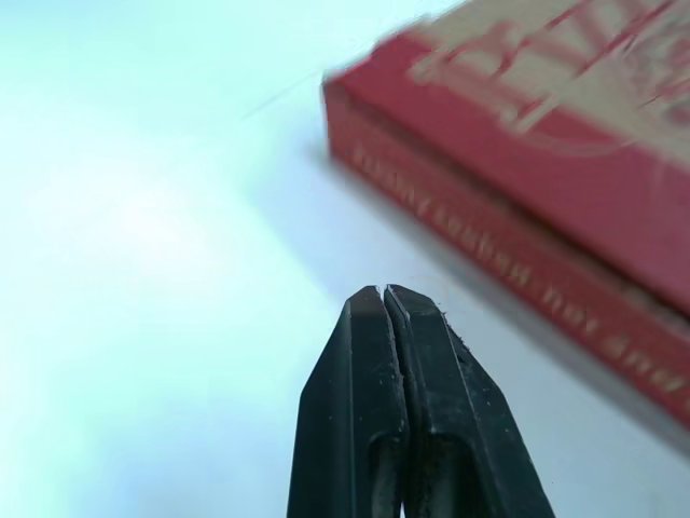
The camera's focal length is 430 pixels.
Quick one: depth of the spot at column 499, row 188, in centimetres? Approximately 14.9 cm.
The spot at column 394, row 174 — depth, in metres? Roughly 0.190 m from the viewpoint.
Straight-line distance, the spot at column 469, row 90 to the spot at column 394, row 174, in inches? It comes to 1.8 in.
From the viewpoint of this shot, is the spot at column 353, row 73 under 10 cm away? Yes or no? no
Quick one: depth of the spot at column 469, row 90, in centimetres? Roughly 17.5 cm from the viewpoint.
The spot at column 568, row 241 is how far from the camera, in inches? Close to 5.4 in.
